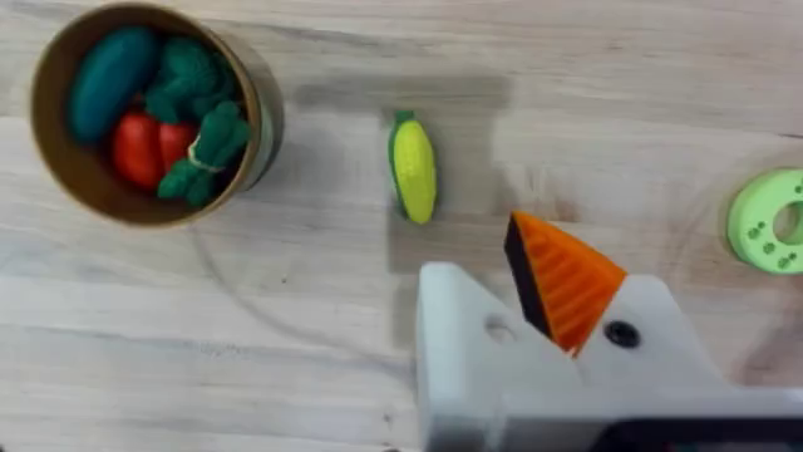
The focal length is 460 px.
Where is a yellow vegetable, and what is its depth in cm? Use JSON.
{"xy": [414, 168], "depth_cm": 35.9}
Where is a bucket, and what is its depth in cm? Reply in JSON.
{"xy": [256, 119], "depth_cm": 30.2}
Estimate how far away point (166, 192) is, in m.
0.32
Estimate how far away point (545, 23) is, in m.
0.39
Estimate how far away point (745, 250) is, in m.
0.39
